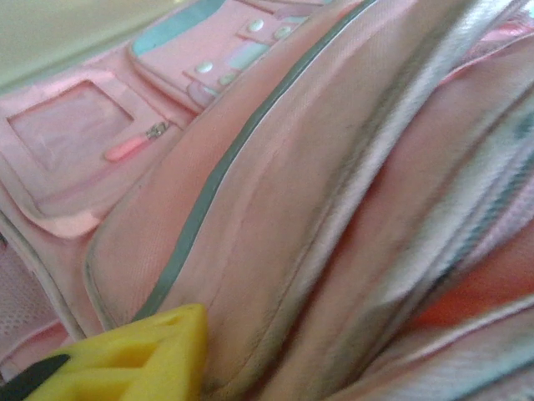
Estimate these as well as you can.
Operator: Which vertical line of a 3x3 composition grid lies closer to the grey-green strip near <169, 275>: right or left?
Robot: Left
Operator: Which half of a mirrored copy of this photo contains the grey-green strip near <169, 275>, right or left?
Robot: Right
